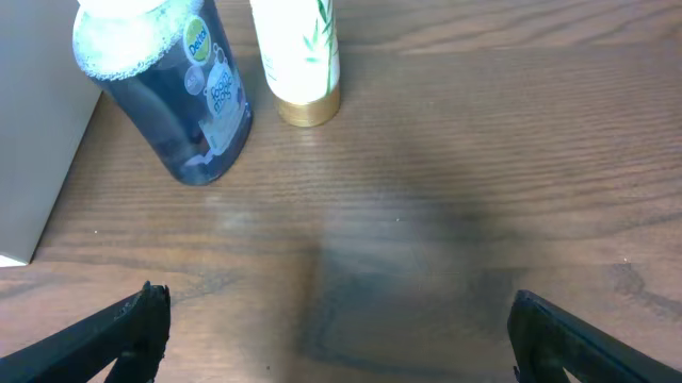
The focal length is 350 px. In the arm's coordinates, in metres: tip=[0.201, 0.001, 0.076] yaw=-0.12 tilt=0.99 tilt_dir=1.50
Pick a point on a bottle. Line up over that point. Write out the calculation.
Bottle: at (152, 53)
Going straight down, the gripper lands at: (350, 355)
Offset right in the image ≈ -0.083 m
Offset up in the image ≈ 0.110 m
Image right, in the arm's axes = (cos(yaw), sin(yaw)) = (cos(-0.12), sin(-0.12)) = (0.993, -0.120)
Image up, in the arm's axes = (-sin(yaw), cos(yaw)) = (0.120, 0.993)
Move = offset right · image right + offset up · image up = -0.083 · (0.993, -0.120) + 0.110 · (0.120, 0.993) = (-0.069, 0.119) m
New position = tip + move = (0.201, 0.001) + (-0.069, 0.119) = (0.132, 0.120) m
Length of the move = √((-0.069)² + 0.119²) = 0.138 m
Lined up already (within 0.02 m)? 0.138 ≥ 0.02, so no
